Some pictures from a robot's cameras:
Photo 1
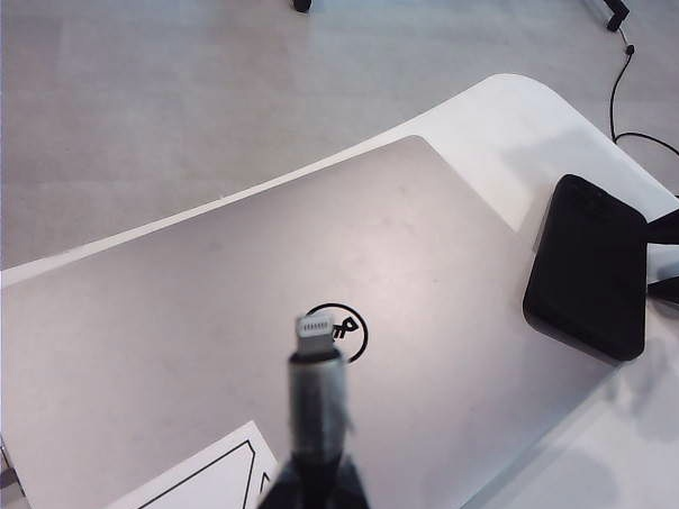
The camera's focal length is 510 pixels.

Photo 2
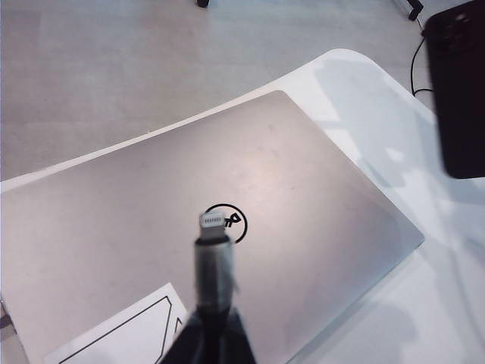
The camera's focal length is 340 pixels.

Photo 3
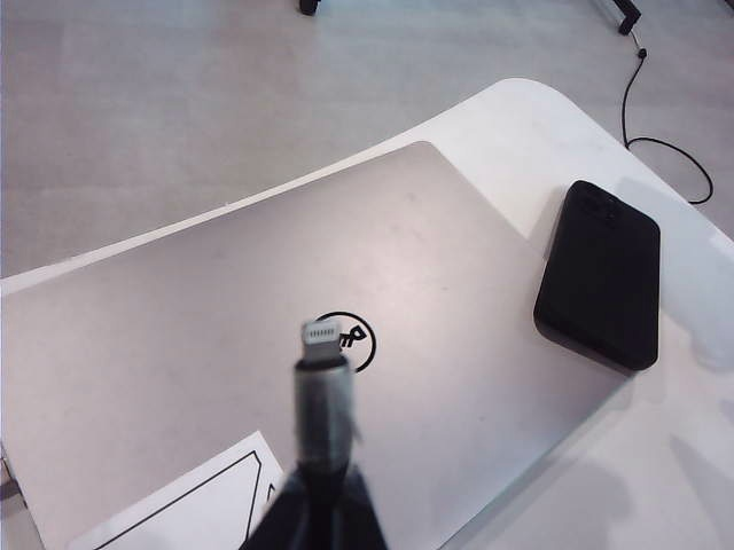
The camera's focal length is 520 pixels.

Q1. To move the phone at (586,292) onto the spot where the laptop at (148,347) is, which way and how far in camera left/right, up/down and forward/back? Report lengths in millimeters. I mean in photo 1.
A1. Left 262 millimetres, down 26 millimetres, back 74 millimetres

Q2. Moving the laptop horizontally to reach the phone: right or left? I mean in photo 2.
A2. Right

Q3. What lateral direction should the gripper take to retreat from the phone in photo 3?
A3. Left

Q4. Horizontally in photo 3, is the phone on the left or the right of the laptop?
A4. Right

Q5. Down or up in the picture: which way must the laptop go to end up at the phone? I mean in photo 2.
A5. Up

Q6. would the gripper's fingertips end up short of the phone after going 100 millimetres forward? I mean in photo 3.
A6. Yes

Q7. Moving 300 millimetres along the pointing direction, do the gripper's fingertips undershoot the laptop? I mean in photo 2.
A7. No

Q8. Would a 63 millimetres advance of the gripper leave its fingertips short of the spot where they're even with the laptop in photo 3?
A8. Yes

